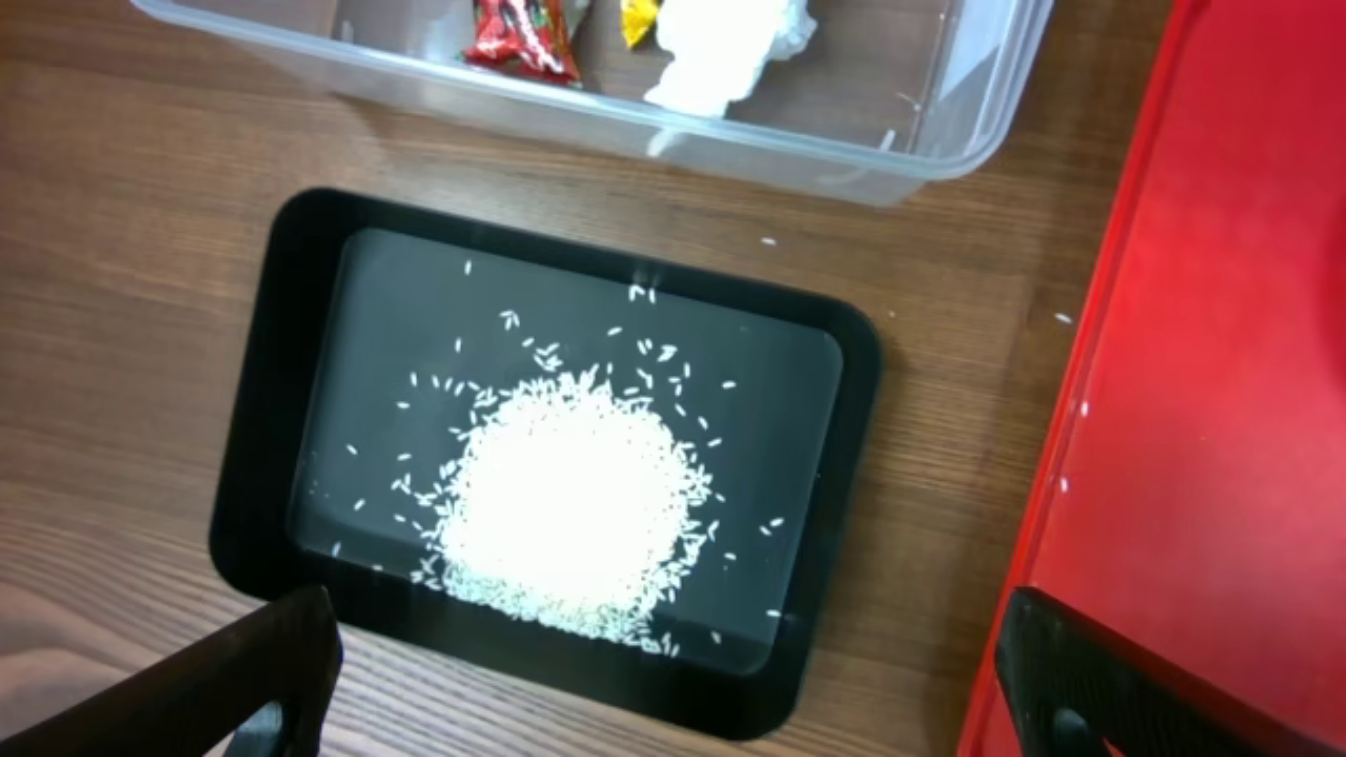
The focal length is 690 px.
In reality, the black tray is 19.8 cm wide.
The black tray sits 33.3 cm from the camera.
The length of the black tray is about 27.9 cm.
